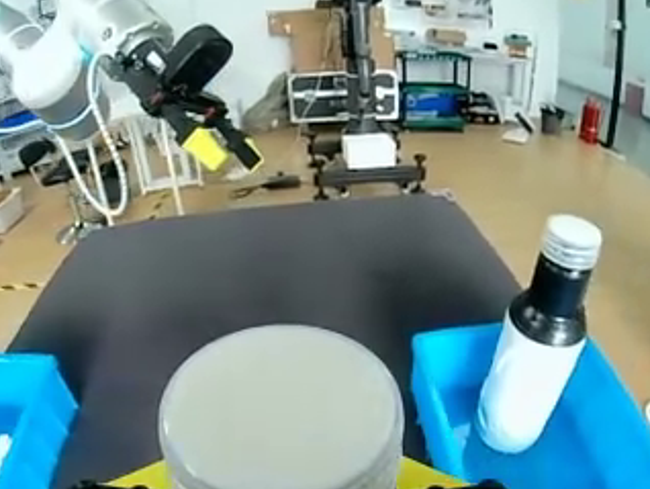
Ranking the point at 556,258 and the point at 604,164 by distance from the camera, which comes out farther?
It's the point at 604,164.

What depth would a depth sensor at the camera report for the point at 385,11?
Around 388.1 cm.

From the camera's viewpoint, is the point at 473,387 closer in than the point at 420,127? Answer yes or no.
Yes.

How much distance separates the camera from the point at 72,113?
The depth is 49.4 cm.

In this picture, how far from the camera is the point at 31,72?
The depth is 42.4 cm.

